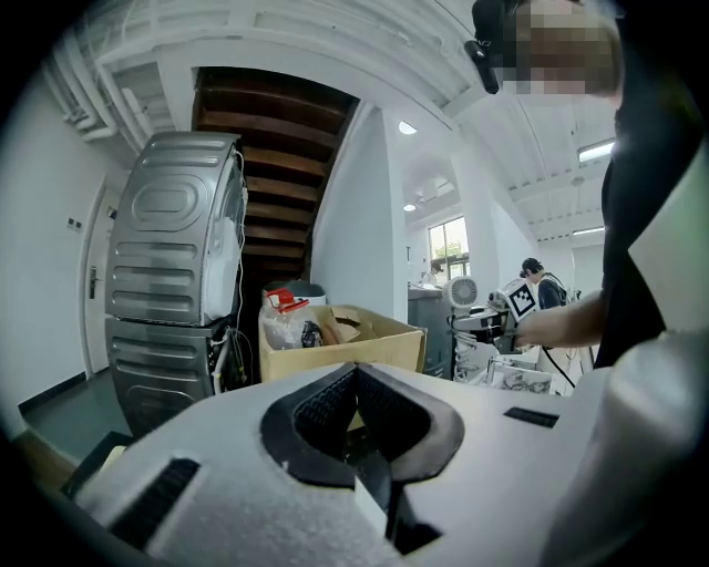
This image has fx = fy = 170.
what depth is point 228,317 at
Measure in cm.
Maybe 72.6cm.
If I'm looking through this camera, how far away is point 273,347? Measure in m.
The depth is 0.553m.
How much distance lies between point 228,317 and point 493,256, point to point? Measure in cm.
The distance is about 175.9cm.
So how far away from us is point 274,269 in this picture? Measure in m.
2.233m or so.
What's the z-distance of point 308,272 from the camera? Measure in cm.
It's 234.1cm away.
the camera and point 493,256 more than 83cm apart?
yes
